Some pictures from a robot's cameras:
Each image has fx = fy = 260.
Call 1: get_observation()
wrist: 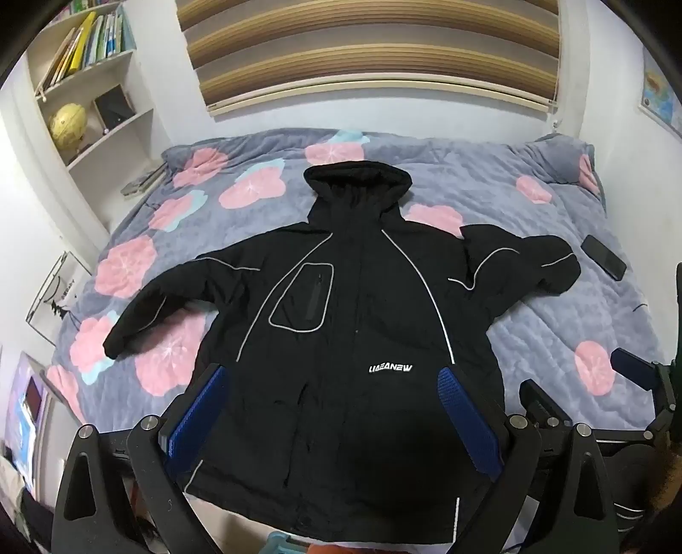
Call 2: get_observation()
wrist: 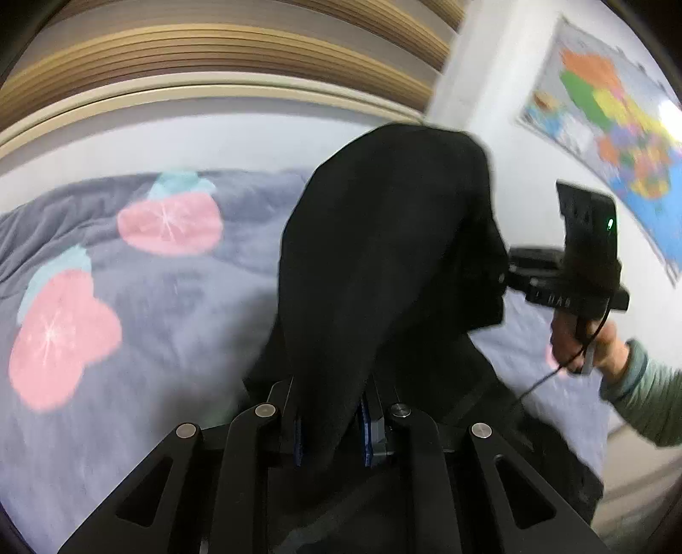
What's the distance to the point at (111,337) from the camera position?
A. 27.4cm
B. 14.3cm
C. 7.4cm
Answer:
A.
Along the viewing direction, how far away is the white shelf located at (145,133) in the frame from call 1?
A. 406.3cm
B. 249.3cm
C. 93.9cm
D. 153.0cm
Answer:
C.
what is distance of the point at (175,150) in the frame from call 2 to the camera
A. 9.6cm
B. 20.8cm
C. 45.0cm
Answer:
C.
